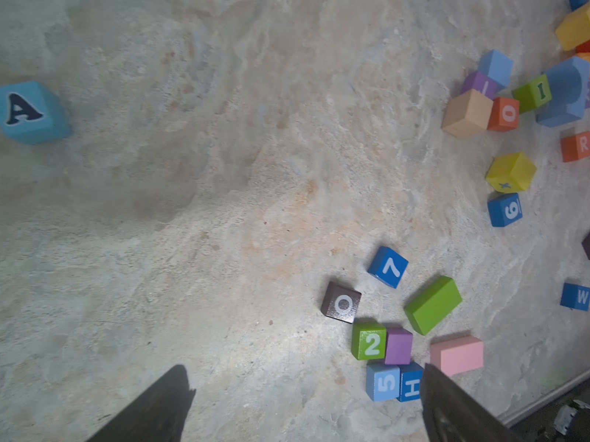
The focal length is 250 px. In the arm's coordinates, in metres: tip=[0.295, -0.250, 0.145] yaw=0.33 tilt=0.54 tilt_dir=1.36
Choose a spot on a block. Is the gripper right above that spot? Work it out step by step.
Block: pixel (437, 301)
Spot straight below the gripper: (262, 289)
Error right in the picture ≈ 0.178 m
Error up in the picture ≈ -0.020 m
Picture right, in the arm's axes = (cos(yaw), sin(yaw)) = (cos(0.33), sin(0.33)) = (0.946, 0.324)
Picture up, in the arm's axes = (-sin(yaw), cos(yaw)) = (-0.324, 0.946)
Move = error right * picture right + error up * picture up = 0.178 * (0.946, 0.324) + (-0.020) * (-0.324, 0.946) = (0.175, 0.039) m
Target = tip + move = (0.295, -0.250) + (0.175, 0.039) = (0.470, -0.211) m
Distance to move = sqrt(0.175^2 + 0.039^2) = 0.179 m
Lined up (within 0.02 m)? 0.179 >= 0.02, so no
